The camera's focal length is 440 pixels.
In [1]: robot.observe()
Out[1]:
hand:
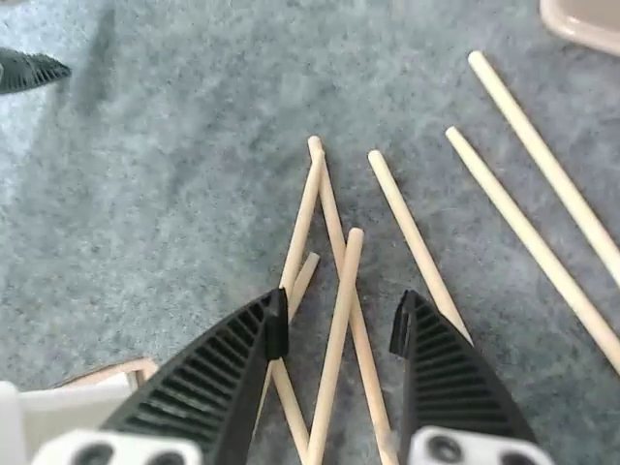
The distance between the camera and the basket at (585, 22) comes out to 157 millimetres.
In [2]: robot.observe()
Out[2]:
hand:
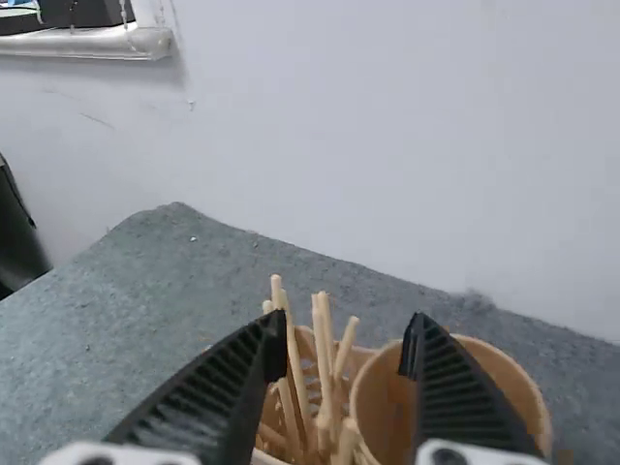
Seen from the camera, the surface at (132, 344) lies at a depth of 477 millimetres.
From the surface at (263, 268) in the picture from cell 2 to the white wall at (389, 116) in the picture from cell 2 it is 240 millimetres.
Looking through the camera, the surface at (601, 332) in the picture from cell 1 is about 134 millimetres away.
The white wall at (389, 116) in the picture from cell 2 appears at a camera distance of 404 millimetres.
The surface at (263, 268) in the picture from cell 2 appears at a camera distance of 538 millimetres.
